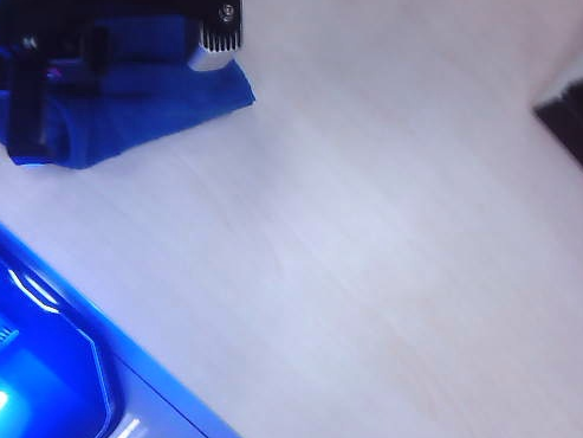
Input: Nearer to camera: the spot at (45, 212), or the spot at (406, 214)?
Output: the spot at (45, 212)
Input: How far from the camera would you say the spot at (526, 216) is, in cm?
Output: roughly 41.7 cm
Input: How far is the spot at (484, 298) from me, looking through this camera, in cm?
Output: roughly 40.3 cm
Input: Less than 70 cm from the camera: is that where the spot at (369, 46) is?
Output: yes
Input: Distance of the spot at (290, 104) from camera < 20 cm?
Output: no
Input: Estimate depth: the spot at (300, 148). (Unit: cm)
Output: roughly 38.0 cm
